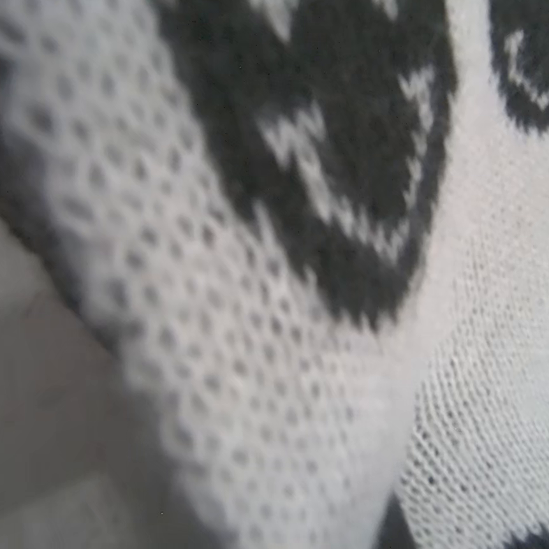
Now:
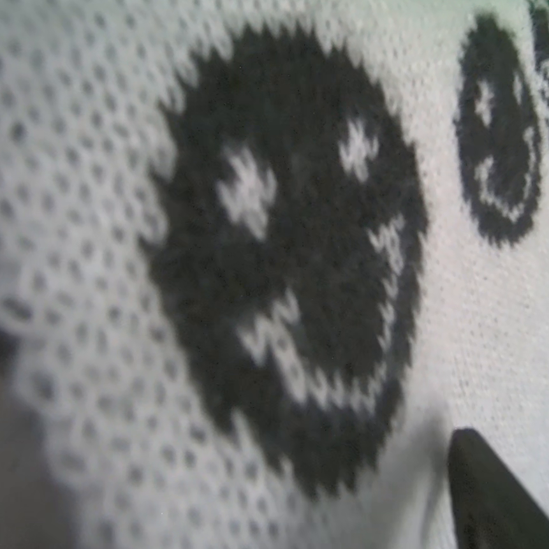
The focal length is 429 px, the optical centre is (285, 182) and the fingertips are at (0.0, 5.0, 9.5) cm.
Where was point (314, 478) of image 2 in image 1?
[338, 299]
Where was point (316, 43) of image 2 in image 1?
out of view
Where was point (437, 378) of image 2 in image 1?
[451, 254]
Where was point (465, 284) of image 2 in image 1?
[490, 164]
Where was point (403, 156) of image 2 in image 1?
[434, 0]
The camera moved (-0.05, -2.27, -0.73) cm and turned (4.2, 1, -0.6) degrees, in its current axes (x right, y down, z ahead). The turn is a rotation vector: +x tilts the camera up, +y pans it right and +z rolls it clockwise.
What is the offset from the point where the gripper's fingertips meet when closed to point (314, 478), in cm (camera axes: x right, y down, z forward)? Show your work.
Same point in image 1: (338, 299)
Lens distortion: small
Corrected for the turn = (338, 299) rotated by (-4.2, -1, 0.6) degrees = (330, 334)
Shift in y = 334 - 478 = -144 px
Pixels from centre = 334 - 182 = 152 px
Depth = (focal length * move down - pixels from centre * move ahead) / shift = (429 * (-2.27) - 152 * (-0.73)) / (-144) = (-973.83 - (-110.96)) / (-144) = -862.87 / (-144) = 6.0 cm
Right of the camera: about 0.4 cm
Down from the camera: about 3.9 cm
Offset = (right, down, depth) - fingertips = (0.4, 3.9, 6.0) - (0.0, 5.0, 9.5) = (0.4, -1.1, -3.5) cm
Is that point where the fingertips would close? no
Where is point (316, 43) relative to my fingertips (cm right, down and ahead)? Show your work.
Same point in image 1: out of view, so can't triangulate
Estimated depth: about 7.7 cm
Right of the camera: about 0.5 cm
Down from the camera: about -2.3 cm
Offset = (right, down, depth) - fingertips = (0.5, -2.3, 7.7) - (0.0, 5.0, 9.5) = (0.5, -7.3, -1.8) cm
Is that point where the fingertips would close? no
